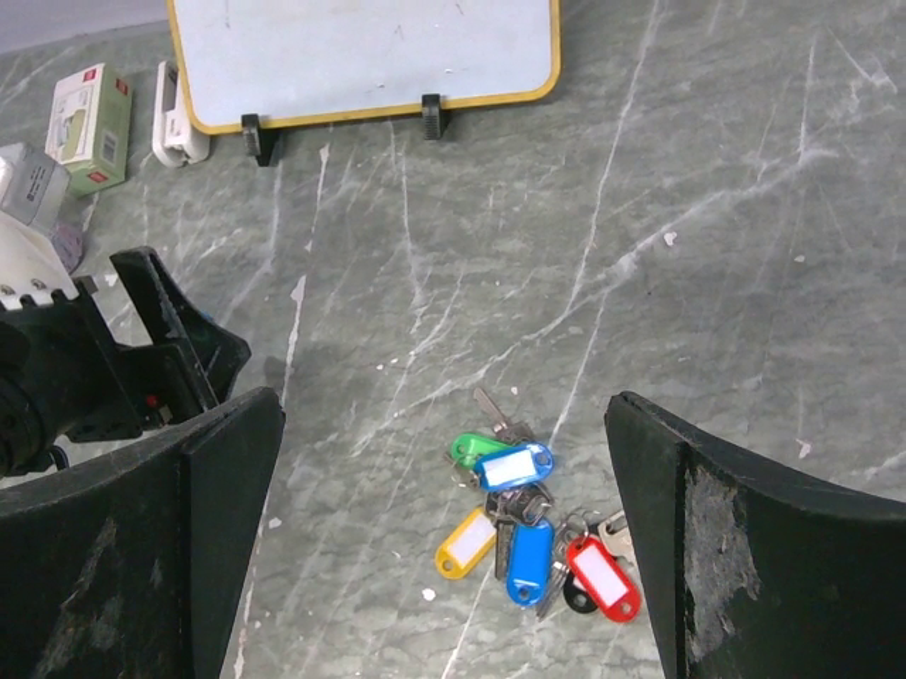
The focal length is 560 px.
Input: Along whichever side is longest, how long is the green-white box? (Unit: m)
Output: 0.119
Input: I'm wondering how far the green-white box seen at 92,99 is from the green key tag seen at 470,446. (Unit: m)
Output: 0.452
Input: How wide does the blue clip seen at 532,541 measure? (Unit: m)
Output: 0.022
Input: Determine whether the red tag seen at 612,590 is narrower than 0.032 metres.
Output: Yes.
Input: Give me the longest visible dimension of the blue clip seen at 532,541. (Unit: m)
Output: 0.044
